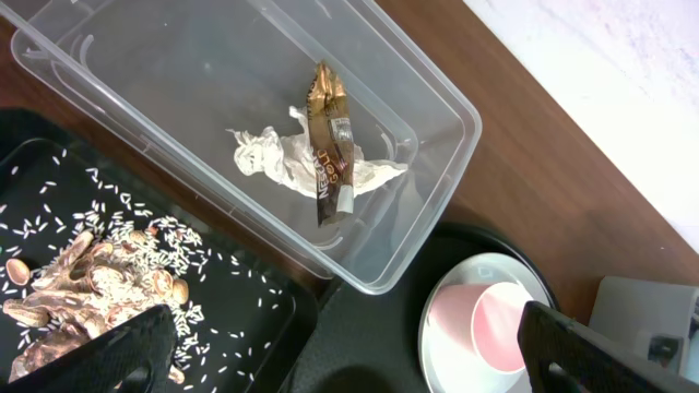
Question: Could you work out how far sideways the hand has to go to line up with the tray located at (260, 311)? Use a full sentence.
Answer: The lateral offset of the tray located at (260, 311) from the gripper fingertips is 3.1in to the left.

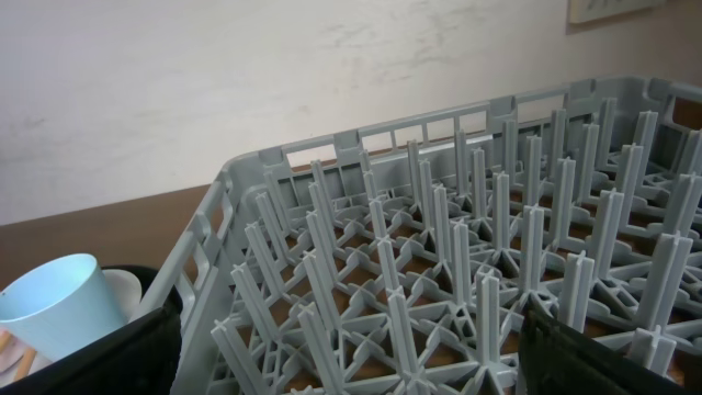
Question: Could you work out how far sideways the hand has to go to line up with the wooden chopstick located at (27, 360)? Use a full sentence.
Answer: The lateral offset of the wooden chopstick located at (27, 360) from the gripper fingertips is 11.7in to the left.

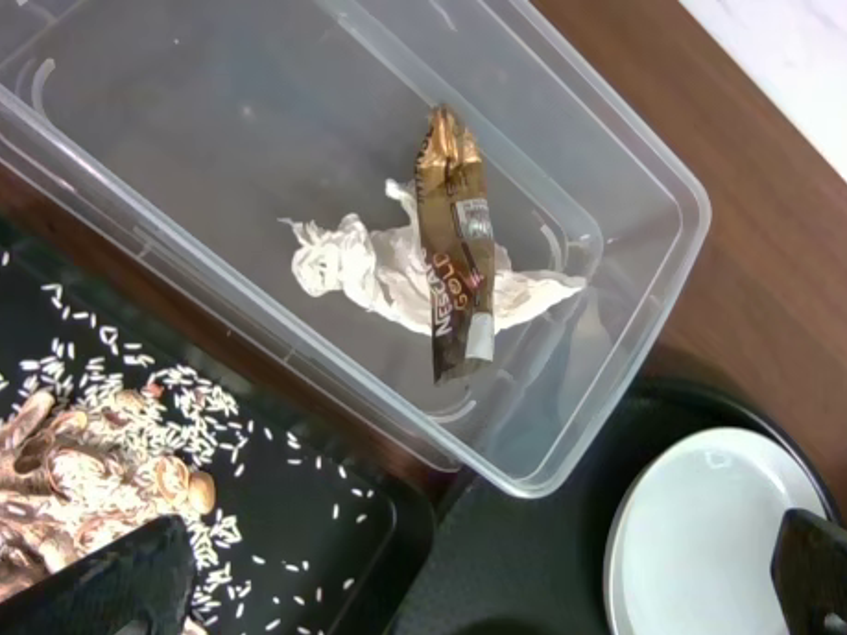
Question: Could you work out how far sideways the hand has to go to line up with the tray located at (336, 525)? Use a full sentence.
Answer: The lateral offset of the tray located at (336, 525) from the gripper fingertips is 3.1in to the left.

